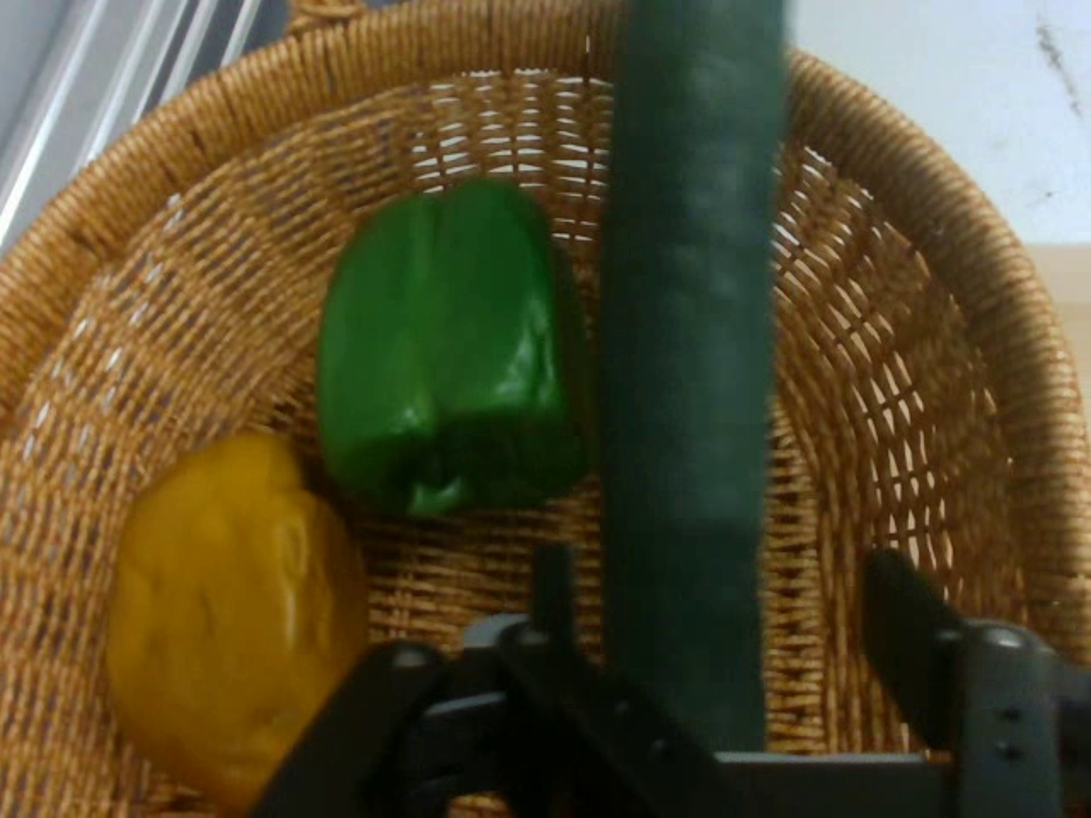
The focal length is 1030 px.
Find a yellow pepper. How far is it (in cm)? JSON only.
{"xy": [229, 604], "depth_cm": 23.4}
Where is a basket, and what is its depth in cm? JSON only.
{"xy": [887, 341], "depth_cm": 25.6}
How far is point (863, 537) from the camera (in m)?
0.261
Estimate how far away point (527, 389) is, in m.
0.232
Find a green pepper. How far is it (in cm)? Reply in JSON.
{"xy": [454, 351], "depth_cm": 23.6}
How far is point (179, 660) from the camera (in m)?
0.231
